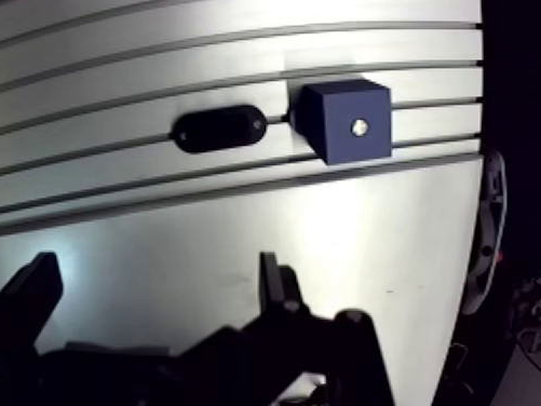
distance camera the spot at pixel x=90, y=282
Answer in centimeters.
Answer:
50.0 cm
Camera-wise, the spot at pixel x=442, y=237 or the spot at pixel x=206, y=199, which is closer?
Answer:
the spot at pixel x=206, y=199
Find which of the spot at pixel x=363, y=216 and the spot at pixel x=462, y=383 lies farther from the camera.
Answer:
the spot at pixel x=462, y=383
Distance, the spot at pixel x=409, y=21 to the spot at pixel x=442, y=237 in centimeters?
Answer:
30.5 cm
How far does the spot at pixel x=117, y=282 lie from the point of view of this shot in centimeters?
Answer:
50.6 cm
